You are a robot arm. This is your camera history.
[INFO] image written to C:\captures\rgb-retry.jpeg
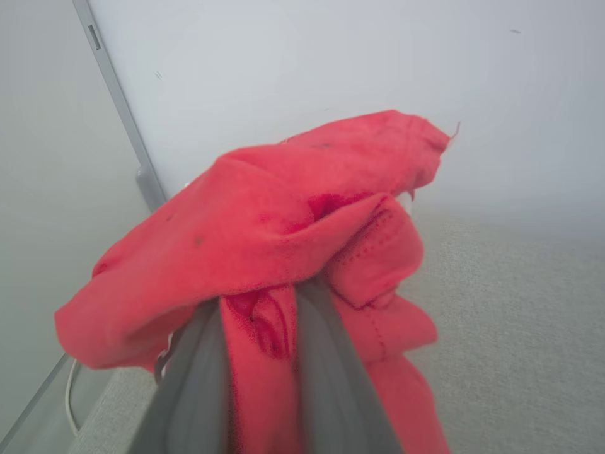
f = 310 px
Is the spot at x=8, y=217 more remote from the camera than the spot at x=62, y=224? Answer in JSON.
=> {"value": false}
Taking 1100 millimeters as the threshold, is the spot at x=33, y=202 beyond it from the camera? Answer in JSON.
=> {"value": false}
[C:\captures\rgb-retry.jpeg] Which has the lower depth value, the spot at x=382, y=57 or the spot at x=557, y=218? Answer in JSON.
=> {"value": "spot at x=382, y=57"}
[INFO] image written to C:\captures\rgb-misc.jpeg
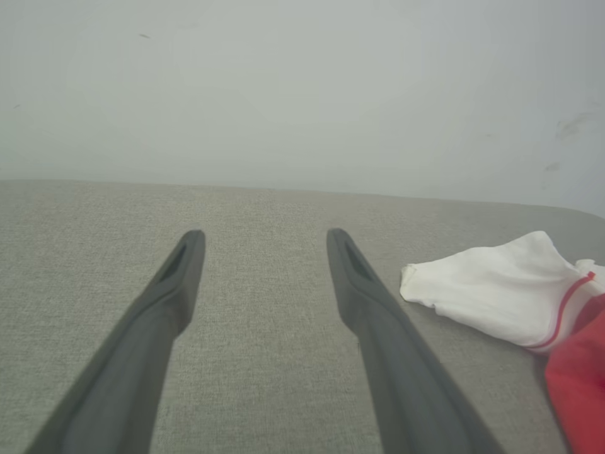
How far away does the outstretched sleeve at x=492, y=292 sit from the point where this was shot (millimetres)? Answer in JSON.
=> {"value_mm": 260}
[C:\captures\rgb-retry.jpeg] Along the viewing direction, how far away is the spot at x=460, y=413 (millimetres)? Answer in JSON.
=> {"value_mm": 226}
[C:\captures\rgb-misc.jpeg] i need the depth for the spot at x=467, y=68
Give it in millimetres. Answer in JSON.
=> {"value_mm": 553}
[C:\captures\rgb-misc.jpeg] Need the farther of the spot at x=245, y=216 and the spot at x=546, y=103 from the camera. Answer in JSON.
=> {"value": "spot at x=546, y=103"}
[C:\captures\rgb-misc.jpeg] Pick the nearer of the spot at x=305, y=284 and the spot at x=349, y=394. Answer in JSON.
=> {"value": "spot at x=349, y=394"}
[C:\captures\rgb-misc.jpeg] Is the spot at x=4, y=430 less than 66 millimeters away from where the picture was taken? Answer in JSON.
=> {"value": false}
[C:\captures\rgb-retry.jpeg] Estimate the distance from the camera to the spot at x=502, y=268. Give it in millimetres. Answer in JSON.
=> {"value_mm": 323}
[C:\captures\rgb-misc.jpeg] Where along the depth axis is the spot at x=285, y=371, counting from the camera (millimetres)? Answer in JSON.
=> {"value_mm": 201}
